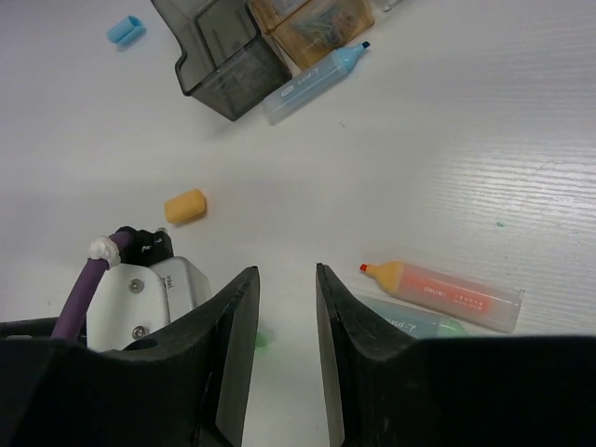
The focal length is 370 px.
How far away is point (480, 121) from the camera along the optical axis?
256 millimetres

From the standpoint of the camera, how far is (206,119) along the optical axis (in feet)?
1.205

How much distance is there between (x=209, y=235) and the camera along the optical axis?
34.1 centimetres

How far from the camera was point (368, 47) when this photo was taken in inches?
11.96

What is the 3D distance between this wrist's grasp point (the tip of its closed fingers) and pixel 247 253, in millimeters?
175

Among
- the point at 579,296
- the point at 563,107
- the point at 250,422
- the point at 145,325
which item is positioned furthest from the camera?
the point at 250,422

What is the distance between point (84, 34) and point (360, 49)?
40.5 cm

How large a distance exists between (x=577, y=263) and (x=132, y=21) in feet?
1.607

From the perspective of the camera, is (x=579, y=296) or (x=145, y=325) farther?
(x=579, y=296)

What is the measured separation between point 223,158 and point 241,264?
104mm

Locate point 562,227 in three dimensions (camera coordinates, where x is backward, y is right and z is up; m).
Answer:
(-0.225, 0.162, -0.001)

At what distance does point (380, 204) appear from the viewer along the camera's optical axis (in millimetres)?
277

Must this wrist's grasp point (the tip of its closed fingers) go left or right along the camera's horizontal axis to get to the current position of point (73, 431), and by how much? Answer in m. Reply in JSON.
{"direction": "left", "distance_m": 0.017}

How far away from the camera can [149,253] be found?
0.530 feet

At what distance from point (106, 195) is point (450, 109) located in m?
0.362

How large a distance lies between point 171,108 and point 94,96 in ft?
0.459

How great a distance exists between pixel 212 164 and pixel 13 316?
33.2cm

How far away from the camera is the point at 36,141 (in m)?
0.495

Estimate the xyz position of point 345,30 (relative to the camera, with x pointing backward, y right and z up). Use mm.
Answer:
(-299, 38, 160)

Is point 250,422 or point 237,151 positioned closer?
point 250,422

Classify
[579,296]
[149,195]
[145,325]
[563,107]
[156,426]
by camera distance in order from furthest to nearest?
[149,195] > [563,107] > [579,296] > [145,325] > [156,426]

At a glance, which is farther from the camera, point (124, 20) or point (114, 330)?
point (124, 20)

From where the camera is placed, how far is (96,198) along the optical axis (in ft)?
1.376

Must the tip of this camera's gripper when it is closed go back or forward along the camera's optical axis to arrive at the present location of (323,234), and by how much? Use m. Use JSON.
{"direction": "forward", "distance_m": 0.143}

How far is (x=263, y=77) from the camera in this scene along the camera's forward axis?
314 millimetres

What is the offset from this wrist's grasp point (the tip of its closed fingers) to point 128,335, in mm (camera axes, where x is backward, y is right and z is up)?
(5, -62, -24)

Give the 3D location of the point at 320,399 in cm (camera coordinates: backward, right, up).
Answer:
(-27.1, 1.5, -12.9)
